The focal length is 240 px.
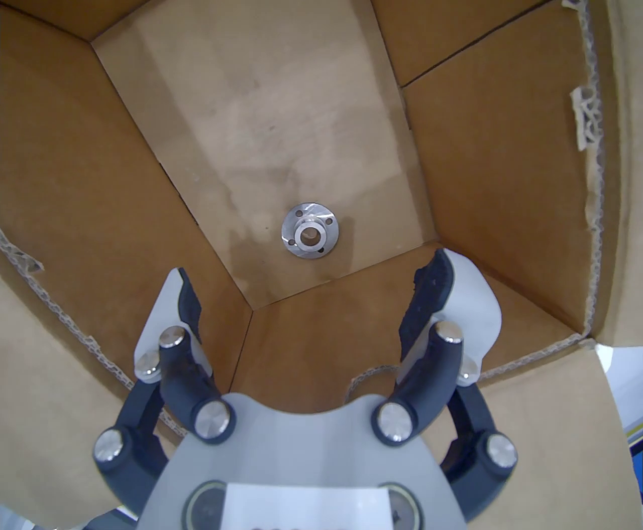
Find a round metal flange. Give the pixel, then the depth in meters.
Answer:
(309, 237), 0.229 meters

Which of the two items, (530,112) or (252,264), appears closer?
(530,112)

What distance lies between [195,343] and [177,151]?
0.19 meters

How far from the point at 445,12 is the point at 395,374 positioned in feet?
0.68

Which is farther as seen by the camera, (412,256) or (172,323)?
(412,256)

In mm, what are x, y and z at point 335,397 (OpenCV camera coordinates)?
(15, 88, 146)

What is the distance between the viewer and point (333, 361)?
0.17m

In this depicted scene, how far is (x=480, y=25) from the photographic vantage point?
99 mm

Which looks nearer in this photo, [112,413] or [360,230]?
[112,413]

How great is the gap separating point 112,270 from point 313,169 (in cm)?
16.9

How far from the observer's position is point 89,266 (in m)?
0.12

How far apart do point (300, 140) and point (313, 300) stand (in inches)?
6.06

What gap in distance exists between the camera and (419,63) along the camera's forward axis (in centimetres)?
15.7

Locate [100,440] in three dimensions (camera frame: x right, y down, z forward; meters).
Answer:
(-0.060, 0.053, 0.062)

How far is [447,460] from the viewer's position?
67mm

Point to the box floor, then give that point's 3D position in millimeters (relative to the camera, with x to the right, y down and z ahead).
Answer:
(261, 110), at (-42, -124, 200)

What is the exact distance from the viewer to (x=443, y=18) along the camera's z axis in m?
0.12

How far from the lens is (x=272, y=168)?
8.65 inches

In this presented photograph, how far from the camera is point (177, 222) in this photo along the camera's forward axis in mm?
210
